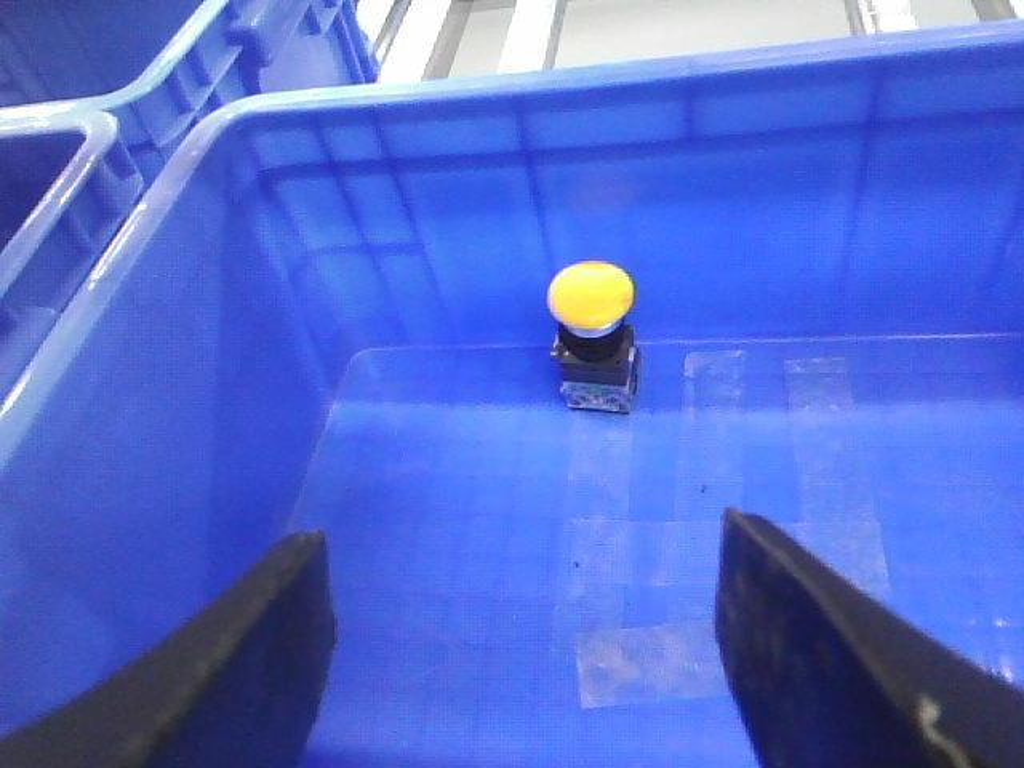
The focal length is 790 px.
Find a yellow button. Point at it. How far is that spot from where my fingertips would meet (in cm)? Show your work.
Where the fingertips would meet: pixel (527, 581), depth ~ 11.7 cm
Yellow button: pixel (592, 295), depth ~ 35.4 cm
Forward = object depth - fingertip depth = 35.4 - 11.7 = 23.7 cm
Right of the fingertips ~ 3.5 cm
Down from the fingertips ~ -6.4 cm
Distance = sqrt(forward**2 + right**2 + down**2) = sqrt(23.7**2 + 3.5**2 + (-6.4)**2) = 24.8 cm
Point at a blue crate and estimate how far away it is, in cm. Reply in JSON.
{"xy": [304, 343], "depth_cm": 41.8}
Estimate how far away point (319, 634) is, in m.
0.11
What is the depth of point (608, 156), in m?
0.34
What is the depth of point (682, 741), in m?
0.31
